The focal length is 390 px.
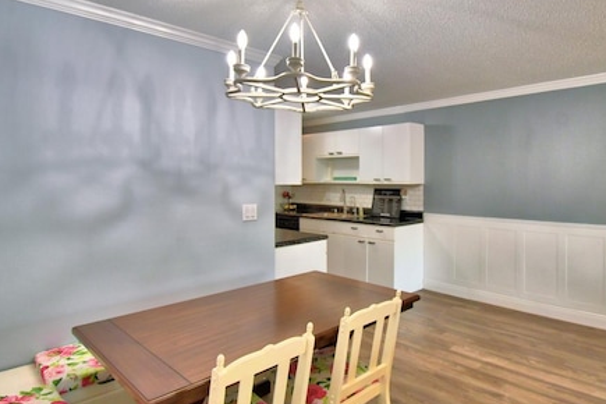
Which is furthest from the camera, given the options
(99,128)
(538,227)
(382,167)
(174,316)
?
(382,167)

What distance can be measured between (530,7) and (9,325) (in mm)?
3250

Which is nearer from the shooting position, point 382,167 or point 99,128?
point 99,128

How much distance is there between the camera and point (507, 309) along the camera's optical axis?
13.1ft

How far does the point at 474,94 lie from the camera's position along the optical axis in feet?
13.7

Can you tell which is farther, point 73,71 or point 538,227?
point 538,227

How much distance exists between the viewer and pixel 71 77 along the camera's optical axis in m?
2.34

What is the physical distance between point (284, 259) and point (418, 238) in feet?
6.80

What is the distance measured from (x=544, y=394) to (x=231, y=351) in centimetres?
211

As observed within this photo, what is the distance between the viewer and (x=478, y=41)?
2575mm

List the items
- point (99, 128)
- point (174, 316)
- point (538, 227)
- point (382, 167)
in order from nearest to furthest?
point (174, 316)
point (99, 128)
point (538, 227)
point (382, 167)

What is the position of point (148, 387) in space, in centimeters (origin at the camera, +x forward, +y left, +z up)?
(140, 50, -61)

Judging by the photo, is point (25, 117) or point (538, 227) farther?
point (538, 227)

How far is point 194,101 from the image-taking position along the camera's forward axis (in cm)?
279

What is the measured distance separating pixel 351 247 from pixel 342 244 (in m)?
0.17

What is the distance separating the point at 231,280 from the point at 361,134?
111 inches

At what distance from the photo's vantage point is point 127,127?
2.52 metres

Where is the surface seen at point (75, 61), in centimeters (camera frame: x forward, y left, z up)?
(235, 125, 79)

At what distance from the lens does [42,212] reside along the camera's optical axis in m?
2.30

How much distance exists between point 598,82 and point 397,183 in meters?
2.29

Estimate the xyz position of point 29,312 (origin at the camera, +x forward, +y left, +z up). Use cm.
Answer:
(230, 141, -57)

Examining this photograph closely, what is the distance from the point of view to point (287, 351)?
55.3 inches

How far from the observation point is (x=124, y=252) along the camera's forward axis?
2559mm
